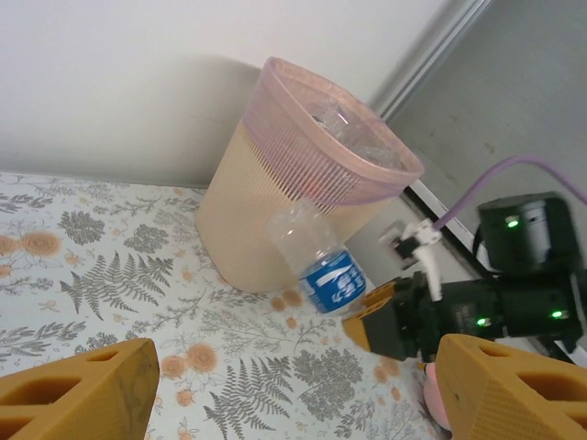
The straight-line distance between the gripper tips and the bin at (x=240, y=215) is 43.9 centimetres.
